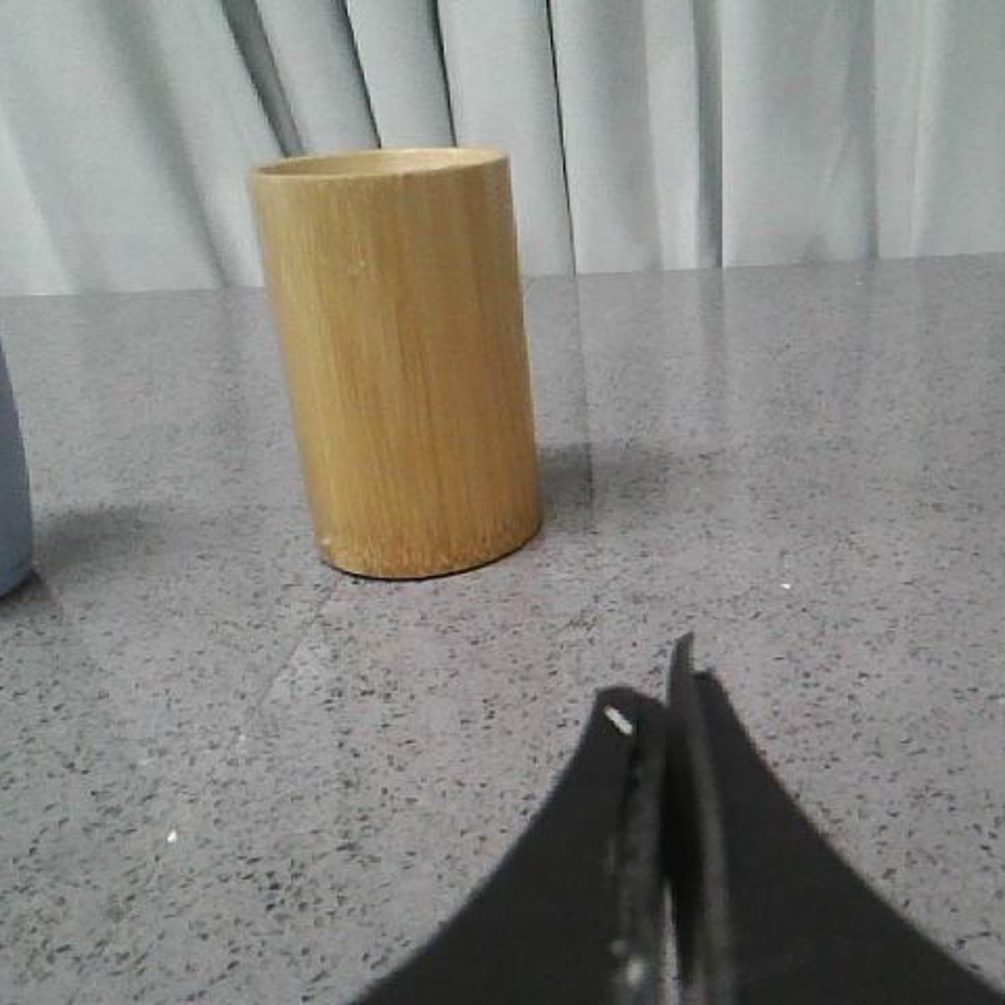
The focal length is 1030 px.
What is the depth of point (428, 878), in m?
0.222
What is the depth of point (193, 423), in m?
0.506
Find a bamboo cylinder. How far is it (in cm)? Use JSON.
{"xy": [390, 260], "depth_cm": 30.3}
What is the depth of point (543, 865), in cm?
7.8
